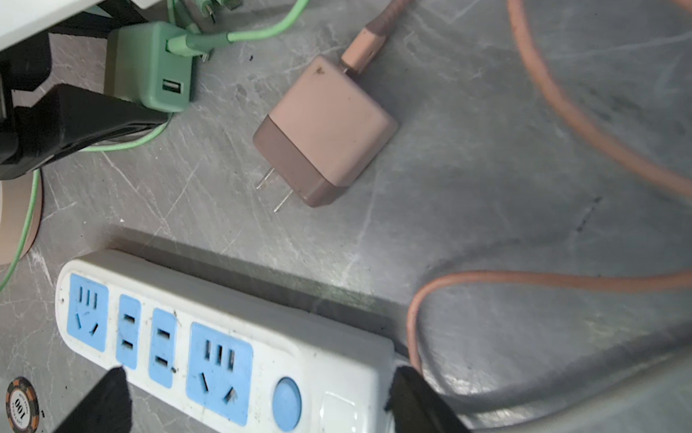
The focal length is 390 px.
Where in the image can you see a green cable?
[259, 34]

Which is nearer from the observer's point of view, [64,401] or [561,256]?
[561,256]

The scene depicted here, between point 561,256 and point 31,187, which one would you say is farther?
point 31,187

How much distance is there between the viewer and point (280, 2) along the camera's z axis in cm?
17.8

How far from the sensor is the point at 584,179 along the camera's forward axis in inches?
6.06

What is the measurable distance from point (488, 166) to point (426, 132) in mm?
25

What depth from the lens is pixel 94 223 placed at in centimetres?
23.1

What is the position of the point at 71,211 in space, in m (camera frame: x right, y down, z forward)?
(-0.188, -0.002, 0.237)

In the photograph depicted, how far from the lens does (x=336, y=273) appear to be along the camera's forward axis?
0.604ft

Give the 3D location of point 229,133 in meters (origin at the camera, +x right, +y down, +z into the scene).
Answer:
(-0.061, -0.041, 0.194)

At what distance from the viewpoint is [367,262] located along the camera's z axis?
180 mm

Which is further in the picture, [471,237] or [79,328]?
[79,328]

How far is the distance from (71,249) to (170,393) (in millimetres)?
131

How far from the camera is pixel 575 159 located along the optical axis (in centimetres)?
15.4

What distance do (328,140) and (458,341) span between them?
0.09m

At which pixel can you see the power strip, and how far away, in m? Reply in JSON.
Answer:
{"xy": [223, 370], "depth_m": 0.173}

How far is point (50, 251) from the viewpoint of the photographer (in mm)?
247

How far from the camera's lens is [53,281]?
248mm

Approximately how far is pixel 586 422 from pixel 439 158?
0.09 meters
